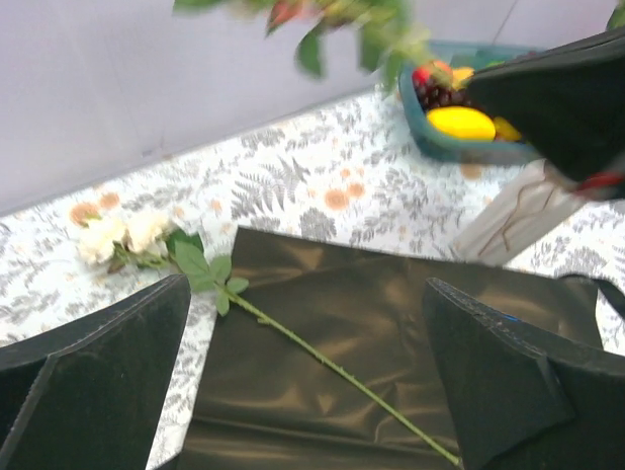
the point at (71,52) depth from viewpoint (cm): 45.6
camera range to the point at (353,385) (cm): 51.7
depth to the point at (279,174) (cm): 66.3
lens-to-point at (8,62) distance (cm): 43.0
